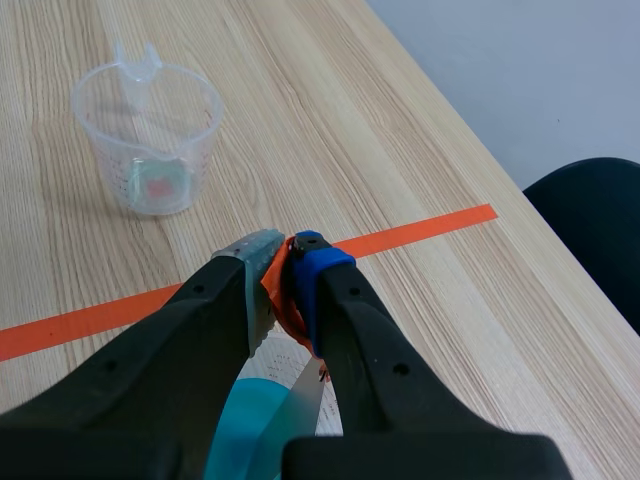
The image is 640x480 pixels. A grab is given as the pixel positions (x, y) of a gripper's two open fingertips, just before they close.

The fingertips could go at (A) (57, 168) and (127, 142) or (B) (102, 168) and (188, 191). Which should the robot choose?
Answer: A

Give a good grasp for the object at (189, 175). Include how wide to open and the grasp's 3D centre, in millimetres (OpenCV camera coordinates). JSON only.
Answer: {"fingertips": [[168, 147], [245, 167]], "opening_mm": 56, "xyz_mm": [-86, -58, 284]}

